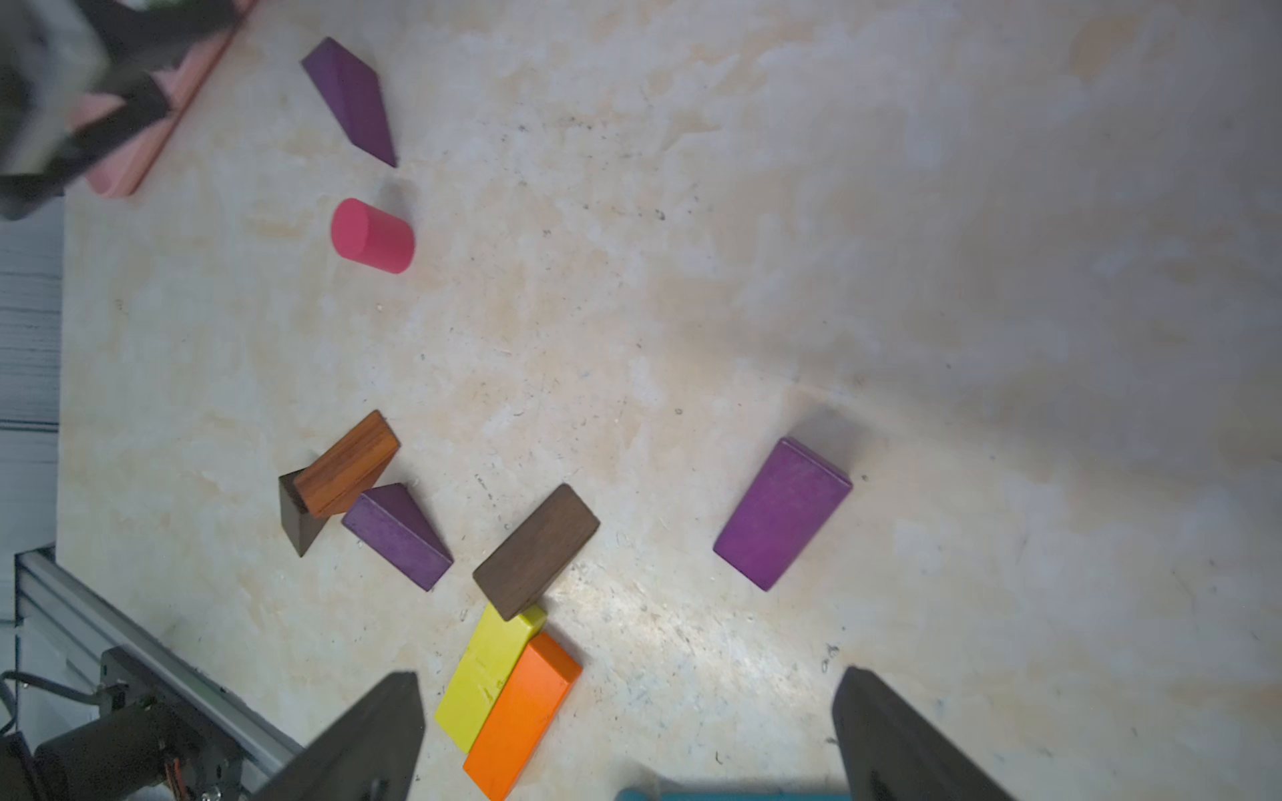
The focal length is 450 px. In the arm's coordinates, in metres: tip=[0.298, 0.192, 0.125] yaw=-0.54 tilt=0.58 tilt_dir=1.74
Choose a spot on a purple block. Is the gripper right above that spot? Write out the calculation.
Purple block: at (782, 514)
Going straight down, the gripper lands at: (732, 543)
Error right in the picture ≈ 0.021 m
Error up in the picture ≈ 0.016 m
Picture right, in the arm's axes = (cos(yaw), sin(yaw)) = (cos(-0.54), sin(-0.54)) = (0.858, -0.514)
Picture up, in the arm's axes = (-sin(yaw), cos(yaw)) = (0.514, 0.858)
Move = error right × picture right + error up × picture up = 0.021 × (0.858, -0.514) + 0.016 × (0.514, 0.858) = (0.026, 0.003) m
New position = tip + move = (0.298, 0.192) + (0.026, 0.003) = (0.324, 0.195) m
Length of the move = √(0.026² + 0.003²) = 0.026 m
Lined up (within 0.02 m)? 0.026 ≥ 0.02, so no
